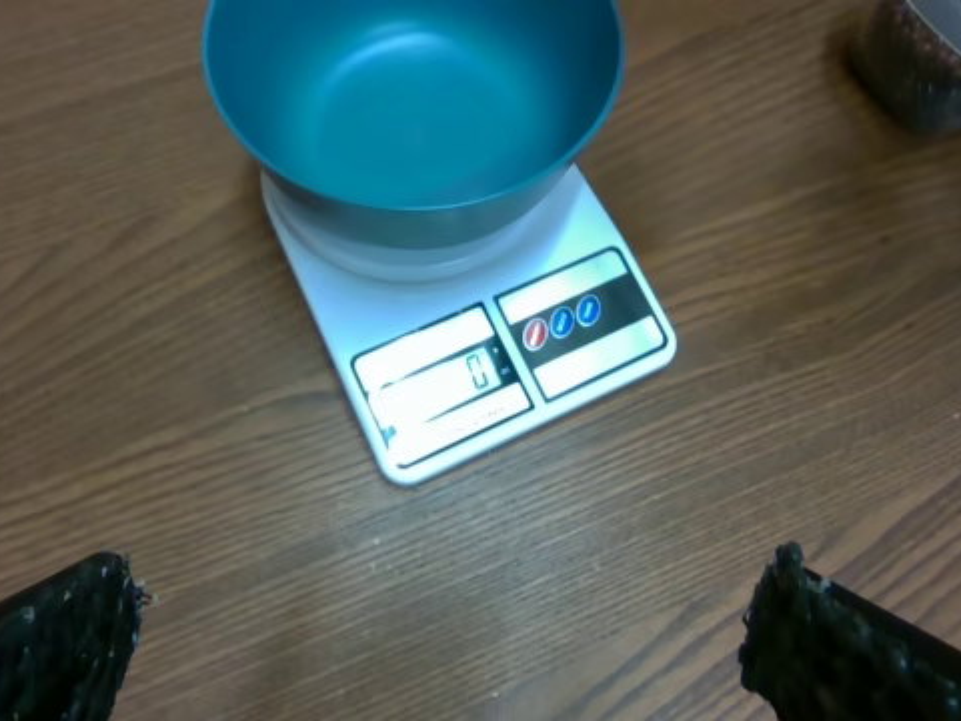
What's the sideways correction so the jaws line up with the white scale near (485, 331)?
Answer: 1.5 cm right.
Work out how far the white scale is from the camera's viewpoint.
[1] 3.1 cm [2] 6.6 cm [3] 14.1 cm [4] 30.1 cm
Answer: [4] 30.1 cm
